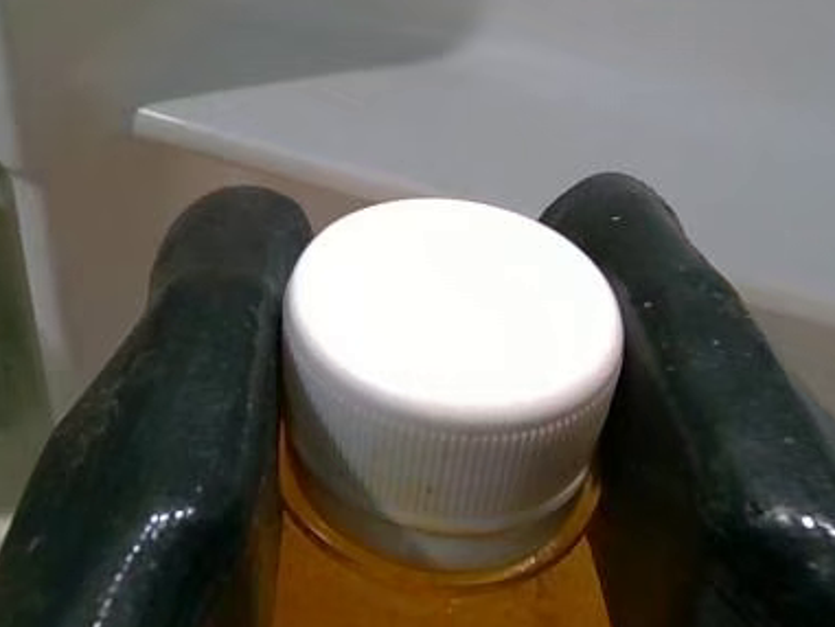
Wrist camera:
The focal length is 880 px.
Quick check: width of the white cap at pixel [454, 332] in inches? Looks like 1.0 inches.
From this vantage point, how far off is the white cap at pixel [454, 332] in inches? The white cap at pixel [454, 332] sits about 2.7 inches away.
